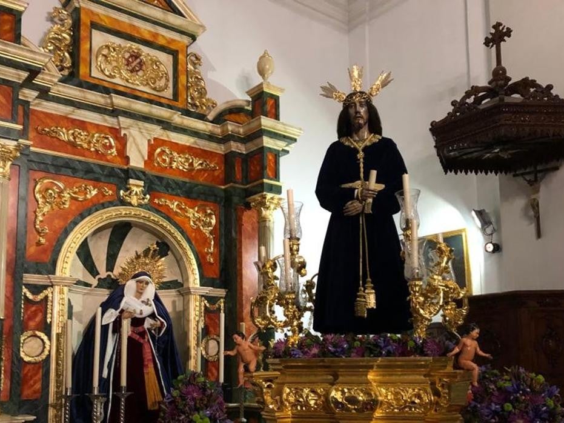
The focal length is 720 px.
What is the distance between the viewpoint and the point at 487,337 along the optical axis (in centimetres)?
718

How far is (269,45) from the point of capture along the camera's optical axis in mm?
9462

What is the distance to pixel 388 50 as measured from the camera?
9.99 m

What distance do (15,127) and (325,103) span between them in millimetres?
4914

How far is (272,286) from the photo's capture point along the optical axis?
13.0 ft

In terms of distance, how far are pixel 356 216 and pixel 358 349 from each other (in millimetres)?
876

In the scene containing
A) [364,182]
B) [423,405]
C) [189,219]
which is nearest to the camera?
[423,405]

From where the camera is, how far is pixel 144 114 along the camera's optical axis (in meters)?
7.29

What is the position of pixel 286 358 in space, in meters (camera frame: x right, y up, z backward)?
(0.02, -0.73, -3.56)

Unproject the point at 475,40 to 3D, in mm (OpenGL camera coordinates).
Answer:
(2355, 2075, -8825)

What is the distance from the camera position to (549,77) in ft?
25.9

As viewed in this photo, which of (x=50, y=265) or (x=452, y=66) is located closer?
(x=50, y=265)

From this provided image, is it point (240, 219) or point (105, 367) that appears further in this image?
point (240, 219)

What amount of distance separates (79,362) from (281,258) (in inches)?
115

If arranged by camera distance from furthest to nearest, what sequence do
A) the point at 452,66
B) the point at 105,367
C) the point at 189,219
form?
the point at 452,66 → the point at 189,219 → the point at 105,367

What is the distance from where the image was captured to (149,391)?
6.43 metres

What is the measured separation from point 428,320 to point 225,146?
491cm

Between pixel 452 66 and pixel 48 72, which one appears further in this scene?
pixel 452 66

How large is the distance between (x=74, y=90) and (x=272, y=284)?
381 cm

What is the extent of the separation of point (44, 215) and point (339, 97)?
11.4 feet

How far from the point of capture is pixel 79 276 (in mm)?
6973

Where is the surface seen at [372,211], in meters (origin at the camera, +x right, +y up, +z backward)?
(0.51, 0.00, -4.04)

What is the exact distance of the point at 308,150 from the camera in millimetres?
9538
